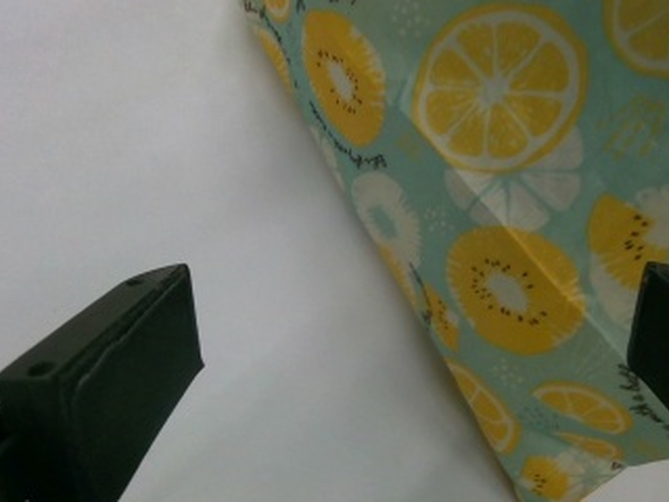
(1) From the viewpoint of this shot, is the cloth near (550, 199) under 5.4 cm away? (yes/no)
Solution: no
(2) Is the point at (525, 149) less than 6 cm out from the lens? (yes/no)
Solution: no
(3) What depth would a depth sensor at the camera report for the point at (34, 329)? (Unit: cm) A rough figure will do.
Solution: 19 cm
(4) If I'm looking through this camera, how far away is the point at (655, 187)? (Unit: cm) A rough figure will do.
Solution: 12 cm
